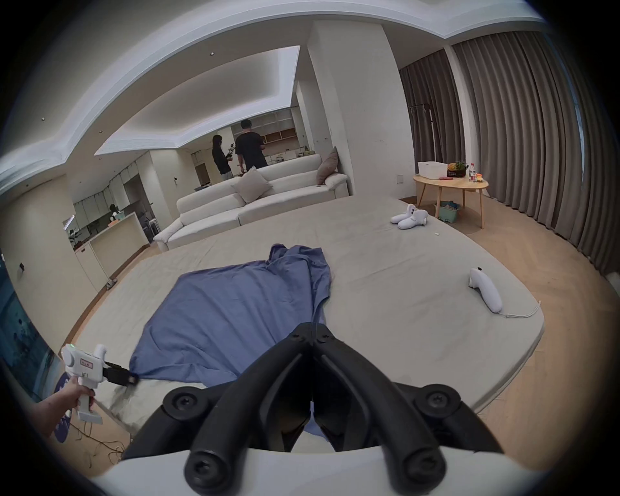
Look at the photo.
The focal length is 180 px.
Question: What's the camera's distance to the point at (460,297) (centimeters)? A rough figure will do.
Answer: 33

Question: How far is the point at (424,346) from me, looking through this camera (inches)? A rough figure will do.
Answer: 11

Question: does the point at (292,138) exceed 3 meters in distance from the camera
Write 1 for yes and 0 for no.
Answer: 1

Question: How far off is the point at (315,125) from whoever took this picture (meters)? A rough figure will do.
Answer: 3.18

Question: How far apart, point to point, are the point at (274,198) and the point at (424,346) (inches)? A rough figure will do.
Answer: 84

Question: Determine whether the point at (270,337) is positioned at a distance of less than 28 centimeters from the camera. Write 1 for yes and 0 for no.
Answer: 0

